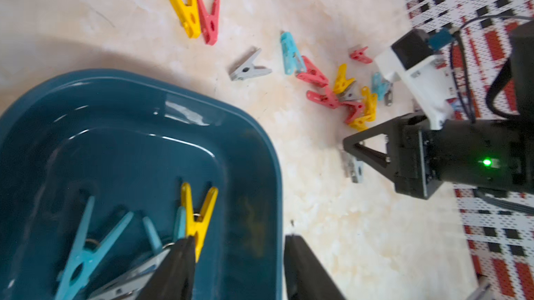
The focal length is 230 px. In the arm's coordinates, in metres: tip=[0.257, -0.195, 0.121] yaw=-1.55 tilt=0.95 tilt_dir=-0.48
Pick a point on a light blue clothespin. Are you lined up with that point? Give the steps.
Light blue clothespin: pixel (79, 266)
Where the gripper would land if lowered straight down: (161, 226)
Gap right in the image ≈ -0.050 m
Gap up in the image ≈ -0.019 m
Image right, in the arm's axes = (cos(yaw), sin(yaw)) = (cos(-1.55), sin(-1.55)) = (0.021, -1.000)
Image up, in the arm's axes = (-sin(yaw), cos(yaw)) = (1.000, 0.021)
Move = gap right · image right + gap up · image up = -0.050 · (0.021, -1.000) + (-0.019) · (1.000, 0.021) = (-0.020, 0.050) m
Target = tip + move = (0.257, -0.195) + (-0.020, 0.050) = (0.237, -0.145) m
Distance to move = √((-0.020)² + 0.050²) = 0.054 m
Lined up (within 0.02 m)? 0.054 ≥ 0.02, so no
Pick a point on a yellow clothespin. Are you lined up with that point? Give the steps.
Yellow clothespin: pixel (198, 220)
Where the gripper would land if lowered straight down: (161, 226)
Gap right in the image ≈ 0.027 m
Gap up in the image ≈ 0.003 m
Image right, in the arm's axes = (cos(yaw), sin(yaw)) = (cos(-1.55), sin(-1.55)) = (0.021, -1.000)
Image up, in the arm's axes = (-sin(yaw), cos(yaw)) = (1.000, 0.021)
Move = gap right · image right + gap up · image up = 0.027 · (0.021, -1.000) + 0.003 · (1.000, 0.021) = (0.004, -0.027) m
Target = tip + move = (0.257, -0.195) + (0.004, -0.027) = (0.261, -0.222) m
Distance to move = √(0.004² + (-0.027)²) = 0.027 m
Lined up (within 0.02 m)? 0.027 ≥ 0.02, so no
